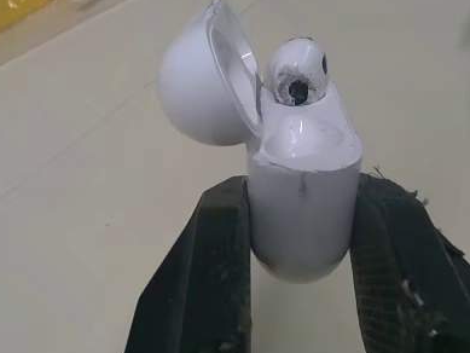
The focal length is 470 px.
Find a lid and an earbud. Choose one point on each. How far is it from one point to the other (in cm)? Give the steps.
Lid: pixel (209, 85), depth: about 7.5 cm
Earbud: pixel (299, 79), depth: about 8.0 cm
Offset in the image plane: about 1.5 cm
Depth offset = 8.0 - 7.5 = 0.5 cm
Distance = sqrt(offset in the image plane^2 + depth offset^2) = sqrt(1.5^2 + 0.5^2) = 1.6 cm
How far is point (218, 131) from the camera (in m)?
0.08
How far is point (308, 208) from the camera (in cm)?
7.8
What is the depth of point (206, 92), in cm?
7.5
